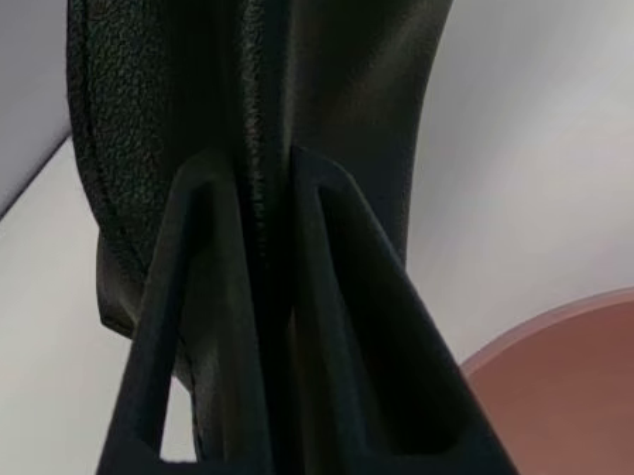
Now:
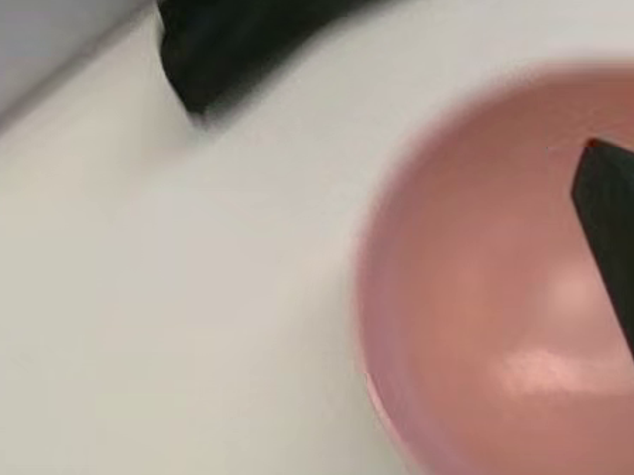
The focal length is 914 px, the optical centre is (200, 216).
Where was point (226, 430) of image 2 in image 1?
out of view
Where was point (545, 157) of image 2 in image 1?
[548, 374]
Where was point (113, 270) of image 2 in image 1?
out of view
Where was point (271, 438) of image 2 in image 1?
out of view
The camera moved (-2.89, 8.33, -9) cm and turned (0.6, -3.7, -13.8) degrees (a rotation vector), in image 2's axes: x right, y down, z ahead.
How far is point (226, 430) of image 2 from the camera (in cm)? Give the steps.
In image 1: out of view, so can't triangulate
Estimated depth ≈ 38.0 cm
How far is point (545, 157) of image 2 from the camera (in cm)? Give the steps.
In image 1: (548, 374)
Lens distortion: small
Corrected for the turn = (548, 374) rotated by (-0.6, 3.7, 13.8) degrees = (567, 476)
Shift in y = 476 − 157 = 319 px
Pixels from centre = 476 − 216 = 260 px
Depth = (focal length × move down − pixels from centre × move ahead) / shift = (914 × 8.33 − 260 × (-9)) / 319 = (7613.62 − (-2340)) / 319 = 9953.62 / 319 = 31.2 cm
